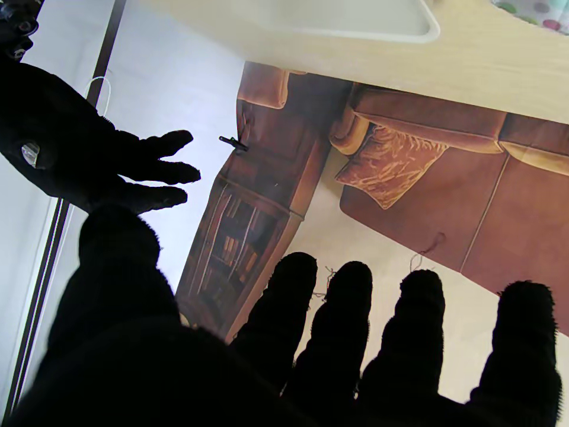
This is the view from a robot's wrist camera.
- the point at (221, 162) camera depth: 112.4 cm.
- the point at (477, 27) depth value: 33.0 cm.
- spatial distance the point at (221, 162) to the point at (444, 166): 70.0 cm.
